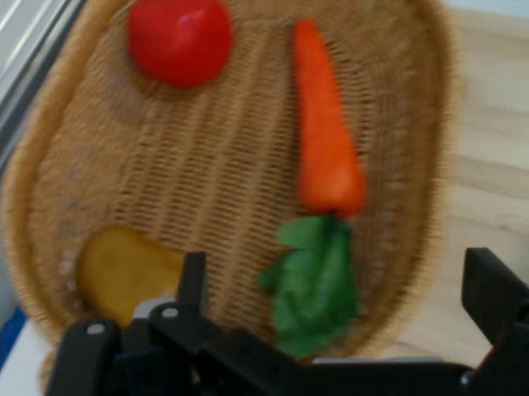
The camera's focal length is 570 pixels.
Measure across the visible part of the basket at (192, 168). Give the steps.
Real span ≈ 26.7 cm
Edge pixels: (24, 133), (450, 153)
Span in pixels = √((450 − 24)² + (153 − 133)²) = 426 px
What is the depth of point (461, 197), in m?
0.403
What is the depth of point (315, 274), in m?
0.340
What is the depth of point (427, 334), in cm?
36.1
